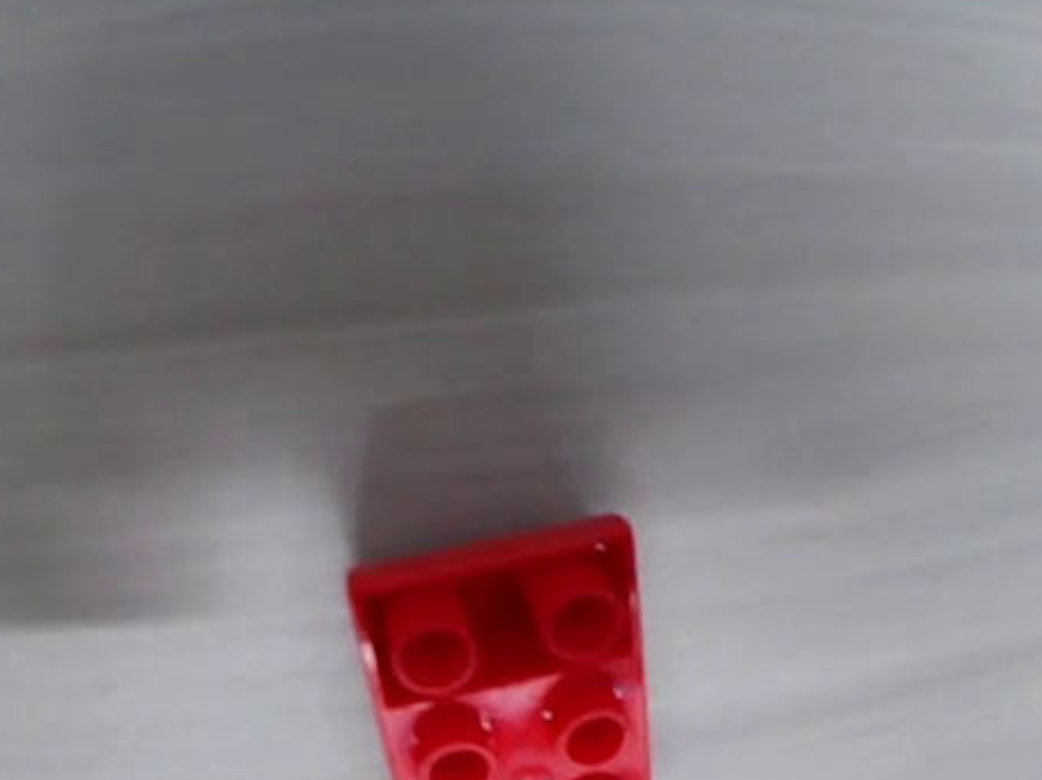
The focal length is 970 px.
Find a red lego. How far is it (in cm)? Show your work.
Pixel: (501, 650)
Edges: (393, 771), (645, 717)
Size in the image = sqrt((645 - 393)^2 + (771 - 717)^2) = 258 px
Physical size ≈ 2.9 cm
Depth = focal length * physical size / size in the image = 970 * 2.9 / 258 = 10.9 cm
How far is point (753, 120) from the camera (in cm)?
10.5
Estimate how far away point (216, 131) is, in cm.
9.6
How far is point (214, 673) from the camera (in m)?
0.12
